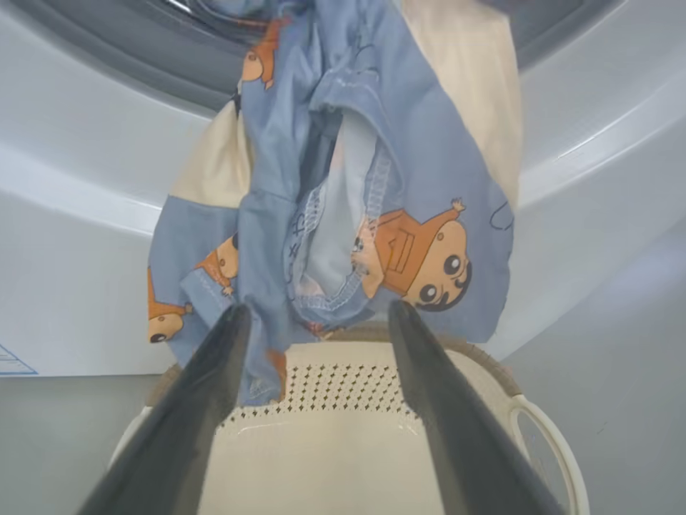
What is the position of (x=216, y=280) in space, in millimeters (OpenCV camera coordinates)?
(-59, 11, 161)

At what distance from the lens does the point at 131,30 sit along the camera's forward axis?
0.135m

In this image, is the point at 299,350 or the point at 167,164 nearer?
the point at 167,164

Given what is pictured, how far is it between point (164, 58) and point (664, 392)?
696 mm

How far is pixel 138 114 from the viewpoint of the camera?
16.0 centimetres

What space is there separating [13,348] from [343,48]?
0.341m

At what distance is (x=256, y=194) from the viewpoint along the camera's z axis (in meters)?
0.155

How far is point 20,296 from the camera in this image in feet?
0.720

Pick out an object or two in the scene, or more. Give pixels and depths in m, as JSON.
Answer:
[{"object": "grey gasket", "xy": [107, 49], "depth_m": 0.137}]

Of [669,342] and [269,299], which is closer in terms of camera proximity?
[269,299]

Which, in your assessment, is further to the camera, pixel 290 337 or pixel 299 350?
pixel 299 350

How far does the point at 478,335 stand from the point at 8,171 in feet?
0.794

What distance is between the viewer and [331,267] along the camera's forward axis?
0.164 metres

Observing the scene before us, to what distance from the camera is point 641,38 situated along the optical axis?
0.165 m

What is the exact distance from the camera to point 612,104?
0.620ft

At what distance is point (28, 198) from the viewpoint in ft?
0.541

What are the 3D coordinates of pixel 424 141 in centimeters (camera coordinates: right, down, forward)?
(3.4, -4.9, 14.8)

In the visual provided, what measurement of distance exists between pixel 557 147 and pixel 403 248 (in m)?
0.125
